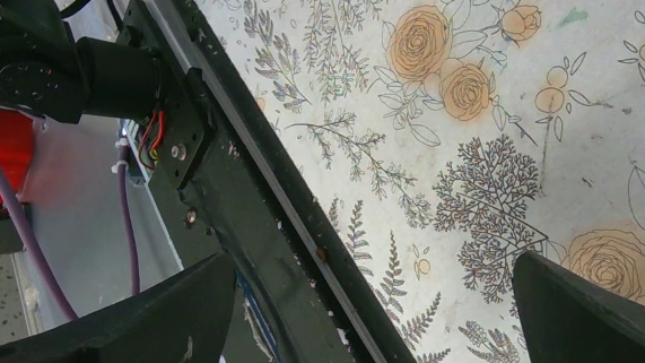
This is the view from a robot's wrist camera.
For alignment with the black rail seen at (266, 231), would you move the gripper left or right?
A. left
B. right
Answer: A. left
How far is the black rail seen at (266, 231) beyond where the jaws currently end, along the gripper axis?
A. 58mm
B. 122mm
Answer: B. 122mm
